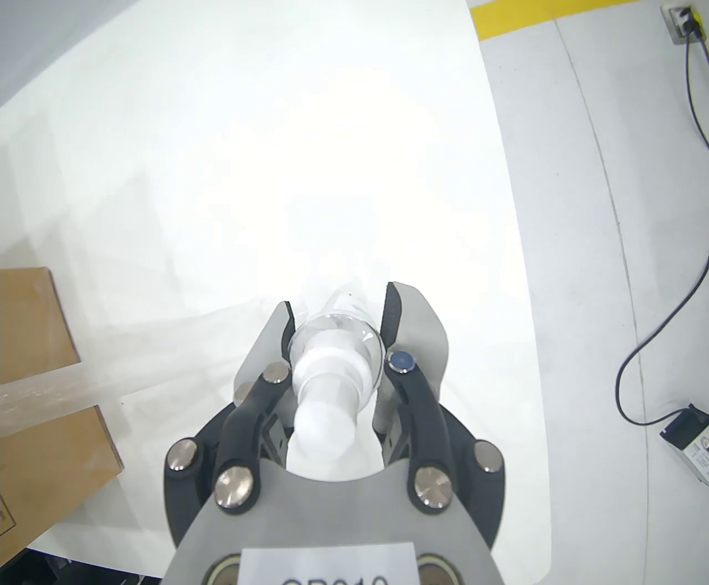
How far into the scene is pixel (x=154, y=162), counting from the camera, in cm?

21.8 cm

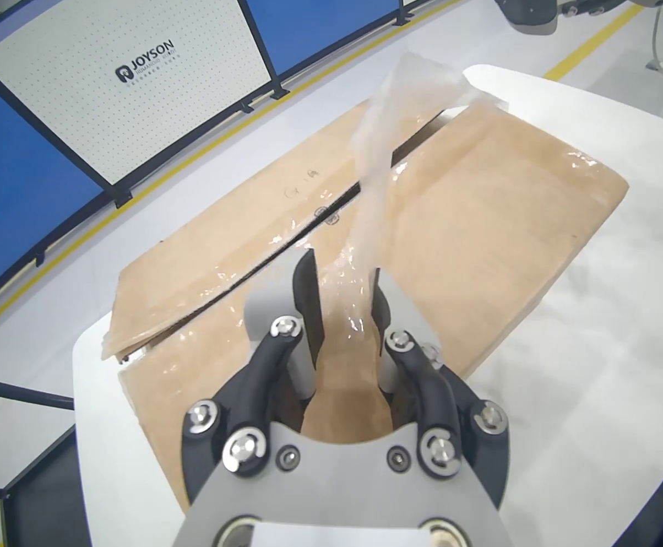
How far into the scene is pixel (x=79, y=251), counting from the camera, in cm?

176.0 cm

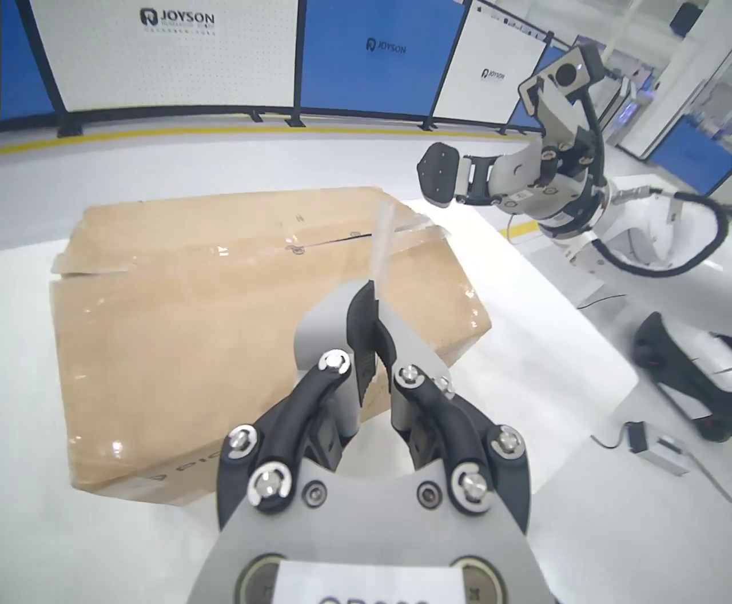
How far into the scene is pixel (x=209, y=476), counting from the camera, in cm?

19.5 cm

